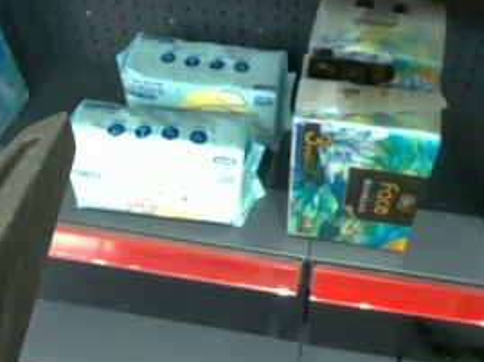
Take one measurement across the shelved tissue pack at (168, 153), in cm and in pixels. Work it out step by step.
Actual size ≈ 11.7 cm
Endpoints: (161, 215), (173, 110)
Apparent size = √((173 − 161)² + (215 − 110)²) = 106 px
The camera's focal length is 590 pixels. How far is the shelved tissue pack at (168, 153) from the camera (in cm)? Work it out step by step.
Depth = focal length × actual size ÷ apparent size = 590 × 11.7 ÷ 106 = 65.1 cm
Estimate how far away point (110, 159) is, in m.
0.623
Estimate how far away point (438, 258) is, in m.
0.644
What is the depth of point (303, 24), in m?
0.747
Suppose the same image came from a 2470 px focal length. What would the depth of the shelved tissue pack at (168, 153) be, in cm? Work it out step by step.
Depth = focal length × actual size ÷ apparent size = 2470 × 11.7 ÷ 106 = 272.6 cm
